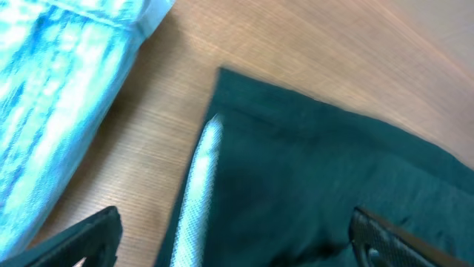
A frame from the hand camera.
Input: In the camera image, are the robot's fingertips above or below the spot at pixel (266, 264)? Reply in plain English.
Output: In the camera image, the robot's fingertips are above the spot at pixel (266, 264).
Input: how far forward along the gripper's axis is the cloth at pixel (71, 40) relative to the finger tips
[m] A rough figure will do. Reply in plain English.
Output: The fingertips would draw level with the cloth at pixel (71, 40) after a forward move of 0.05 m.
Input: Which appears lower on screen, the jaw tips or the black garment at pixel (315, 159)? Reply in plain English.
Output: The jaw tips are lower in the image.
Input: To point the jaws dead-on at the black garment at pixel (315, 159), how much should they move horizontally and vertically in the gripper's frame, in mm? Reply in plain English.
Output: The alignment correction needed for the black garment at pixel (315, 159) in the gripper's frame is 69 mm to the right and 42 mm down.
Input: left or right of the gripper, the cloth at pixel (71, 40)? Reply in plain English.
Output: The cloth at pixel (71, 40) is positioned to the gripper's left.
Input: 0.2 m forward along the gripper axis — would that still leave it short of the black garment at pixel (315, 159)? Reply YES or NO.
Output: NO
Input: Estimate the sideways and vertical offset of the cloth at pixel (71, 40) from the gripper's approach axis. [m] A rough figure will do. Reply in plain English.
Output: The sideways and vertical offset from the gripper's axis to the cloth at pixel (71, 40) is 0.08 m to the left and 0.06 m up.
